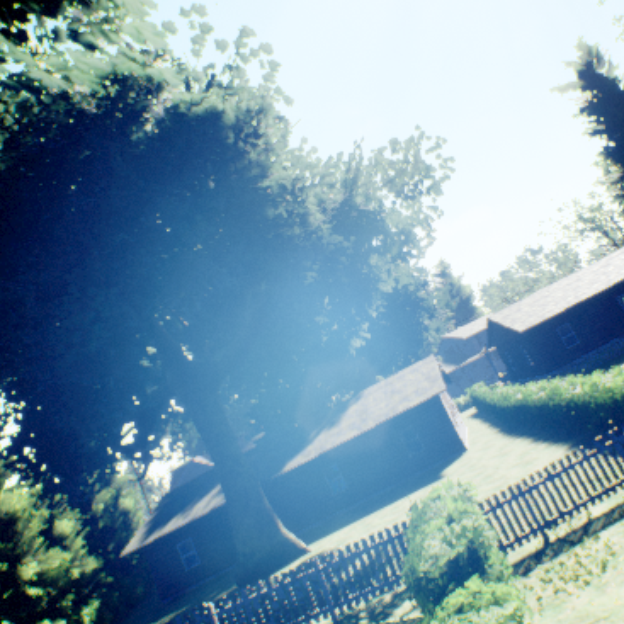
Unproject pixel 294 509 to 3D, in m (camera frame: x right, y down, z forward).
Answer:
(-0.78, 11.35, 33.10)

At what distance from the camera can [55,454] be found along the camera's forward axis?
28186 mm

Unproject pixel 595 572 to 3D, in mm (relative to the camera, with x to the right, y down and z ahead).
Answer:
(5130, 4636, 9675)

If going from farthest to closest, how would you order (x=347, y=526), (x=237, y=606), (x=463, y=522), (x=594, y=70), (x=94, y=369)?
(x=594, y=70) → (x=347, y=526) → (x=94, y=369) → (x=237, y=606) → (x=463, y=522)

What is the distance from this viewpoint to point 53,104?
22260 millimetres

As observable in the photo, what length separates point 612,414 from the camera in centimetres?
1677

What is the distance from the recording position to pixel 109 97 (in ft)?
67.9

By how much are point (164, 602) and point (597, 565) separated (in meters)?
31.1

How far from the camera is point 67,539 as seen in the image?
4095cm

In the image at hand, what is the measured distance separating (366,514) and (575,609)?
780 inches

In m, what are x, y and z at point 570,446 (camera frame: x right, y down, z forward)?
(9.42, 4.82, 19.26)

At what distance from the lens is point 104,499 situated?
47381 millimetres

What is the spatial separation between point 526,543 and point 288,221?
1375cm

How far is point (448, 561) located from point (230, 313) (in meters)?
21.3

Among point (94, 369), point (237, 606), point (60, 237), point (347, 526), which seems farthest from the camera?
point (347, 526)

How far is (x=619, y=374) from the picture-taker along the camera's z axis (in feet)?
54.7

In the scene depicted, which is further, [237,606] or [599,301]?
[599,301]

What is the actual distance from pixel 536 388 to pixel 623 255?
883 inches

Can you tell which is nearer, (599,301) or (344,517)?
(344,517)

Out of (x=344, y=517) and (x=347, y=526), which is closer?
(x=347, y=526)

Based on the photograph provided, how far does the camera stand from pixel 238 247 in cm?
2095

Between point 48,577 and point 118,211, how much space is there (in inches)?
960

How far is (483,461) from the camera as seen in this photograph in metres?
25.1
